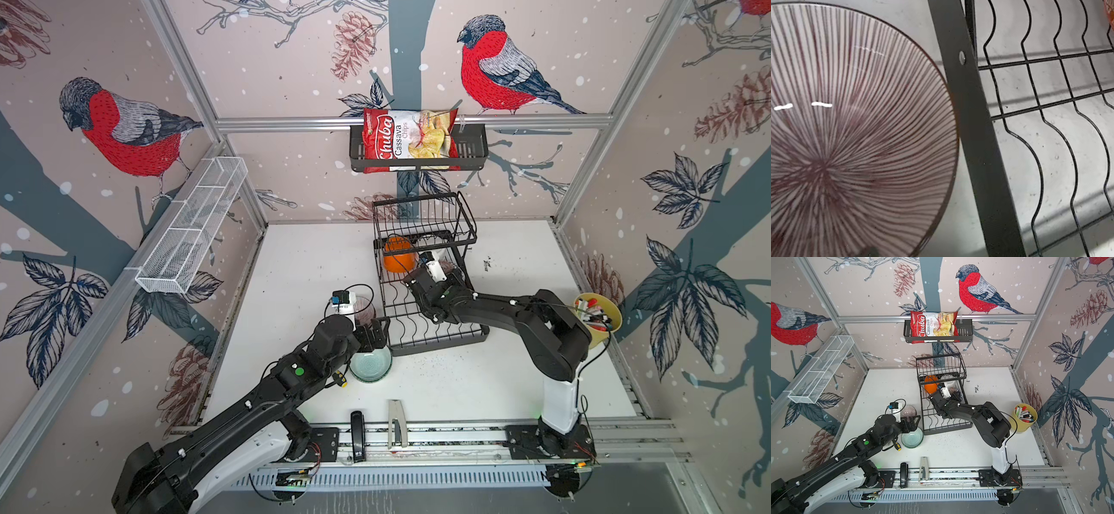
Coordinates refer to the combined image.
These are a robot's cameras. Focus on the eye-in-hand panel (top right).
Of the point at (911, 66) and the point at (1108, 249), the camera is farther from the point at (1108, 249).
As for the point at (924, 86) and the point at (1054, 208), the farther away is the point at (1054, 208).
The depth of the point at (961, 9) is 0.223m.
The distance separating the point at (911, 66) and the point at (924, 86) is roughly 0.011m.
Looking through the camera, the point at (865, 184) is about 0.194m away.
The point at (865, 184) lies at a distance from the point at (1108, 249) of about 0.189m.
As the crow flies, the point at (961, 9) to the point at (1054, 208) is 0.154m.
